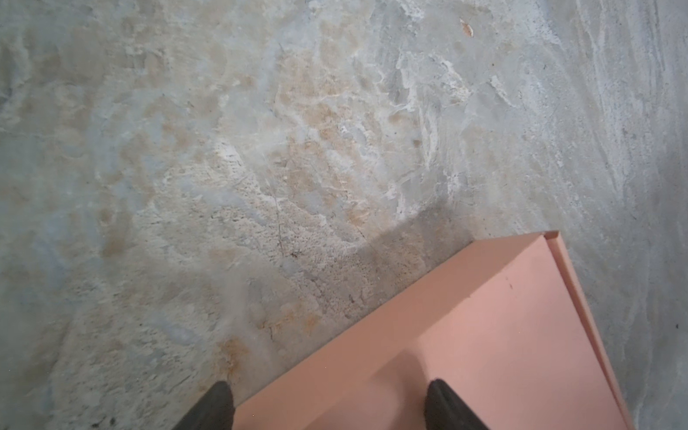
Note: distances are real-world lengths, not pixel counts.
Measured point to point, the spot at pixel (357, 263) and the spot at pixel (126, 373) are 0.10 metres apart.
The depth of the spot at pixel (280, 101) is 0.14 metres.
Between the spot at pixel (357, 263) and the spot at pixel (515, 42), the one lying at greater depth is the spot at pixel (515, 42).
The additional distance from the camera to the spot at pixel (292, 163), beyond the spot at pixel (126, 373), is 0.04 metres.
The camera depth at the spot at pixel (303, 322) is 0.13 metres.
